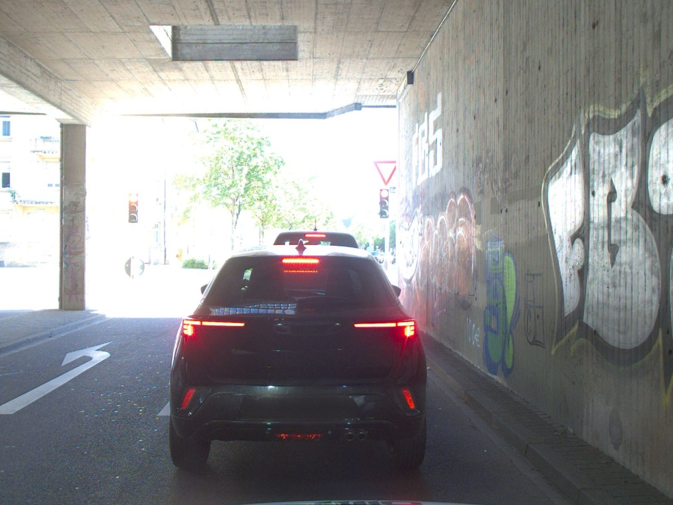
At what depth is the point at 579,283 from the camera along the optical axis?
5.54 meters

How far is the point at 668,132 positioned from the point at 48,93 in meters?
11.8

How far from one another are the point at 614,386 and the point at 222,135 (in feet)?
181

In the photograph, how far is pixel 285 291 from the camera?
19.0 feet

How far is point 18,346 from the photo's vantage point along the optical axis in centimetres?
1012

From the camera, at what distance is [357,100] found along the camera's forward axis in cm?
1615

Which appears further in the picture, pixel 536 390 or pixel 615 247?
pixel 536 390

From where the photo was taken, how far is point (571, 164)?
18.7 feet

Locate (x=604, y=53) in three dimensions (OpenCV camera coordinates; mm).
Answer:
(2003, -1415, 5080)

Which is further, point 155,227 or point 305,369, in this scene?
point 155,227

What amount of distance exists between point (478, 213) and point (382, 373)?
475 centimetres

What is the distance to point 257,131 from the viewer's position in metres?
58.1

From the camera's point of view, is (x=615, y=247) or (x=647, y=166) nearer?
(x=647, y=166)

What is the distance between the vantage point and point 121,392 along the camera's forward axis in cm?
716

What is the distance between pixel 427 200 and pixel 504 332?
4963 millimetres

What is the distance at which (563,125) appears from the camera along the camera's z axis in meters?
5.87

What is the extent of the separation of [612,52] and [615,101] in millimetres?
358

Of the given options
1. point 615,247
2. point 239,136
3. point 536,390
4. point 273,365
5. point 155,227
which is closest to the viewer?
point 273,365

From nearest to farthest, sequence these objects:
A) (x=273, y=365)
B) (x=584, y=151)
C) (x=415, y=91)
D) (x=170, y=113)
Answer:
(x=273, y=365)
(x=584, y=151)
(x=415, y=91)
(x=170, y=113)

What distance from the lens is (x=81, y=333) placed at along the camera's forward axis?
1212cm

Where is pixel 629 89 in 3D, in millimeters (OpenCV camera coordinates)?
(2027, -1074, 4700)

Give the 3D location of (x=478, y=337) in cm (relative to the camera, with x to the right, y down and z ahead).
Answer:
(180, 103, 864)

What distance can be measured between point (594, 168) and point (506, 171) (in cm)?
223
